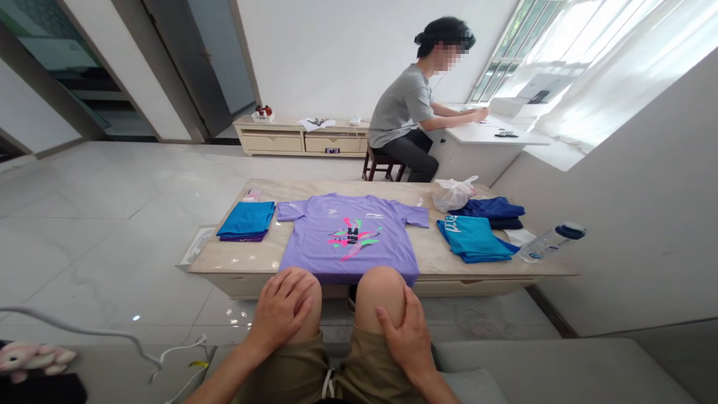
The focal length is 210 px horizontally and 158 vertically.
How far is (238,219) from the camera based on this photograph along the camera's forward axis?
0.809m

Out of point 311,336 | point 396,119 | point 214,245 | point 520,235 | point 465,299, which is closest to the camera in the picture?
point 311,336

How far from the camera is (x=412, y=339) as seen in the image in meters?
0.356

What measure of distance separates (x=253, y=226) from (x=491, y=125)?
1535 millimetres

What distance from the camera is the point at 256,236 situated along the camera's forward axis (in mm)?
758

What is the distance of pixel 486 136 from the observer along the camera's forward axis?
50.10 inches

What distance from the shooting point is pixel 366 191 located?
115.9 cm

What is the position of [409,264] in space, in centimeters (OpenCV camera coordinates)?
(17.1, 28.4, 72.1)

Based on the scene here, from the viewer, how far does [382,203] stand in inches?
40.59

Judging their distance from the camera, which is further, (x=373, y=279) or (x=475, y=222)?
(x=475, y=222)

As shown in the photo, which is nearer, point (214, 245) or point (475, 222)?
point (214, 245)

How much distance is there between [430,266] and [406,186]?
23.71 inches

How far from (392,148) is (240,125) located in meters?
1.555

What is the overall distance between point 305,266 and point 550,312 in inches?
49.97

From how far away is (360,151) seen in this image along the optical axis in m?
2.407

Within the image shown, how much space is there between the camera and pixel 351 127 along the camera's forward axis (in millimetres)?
2184

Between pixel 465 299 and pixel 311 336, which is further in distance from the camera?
pixel 465 299

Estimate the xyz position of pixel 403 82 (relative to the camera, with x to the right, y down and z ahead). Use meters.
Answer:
(0.228, -0.850, 1.258)

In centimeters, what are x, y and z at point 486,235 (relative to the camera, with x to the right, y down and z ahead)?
(47.4, 17.3, 83.0)

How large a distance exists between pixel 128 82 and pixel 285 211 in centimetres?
289.7

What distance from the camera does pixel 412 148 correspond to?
1.475 m

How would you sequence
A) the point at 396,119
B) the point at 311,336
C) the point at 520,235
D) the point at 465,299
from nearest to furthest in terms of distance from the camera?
1. the point at 311,336
2. the point at 520,235
3. the point at 465,299
4. the point at 396,119

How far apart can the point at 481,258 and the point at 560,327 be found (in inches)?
30.65
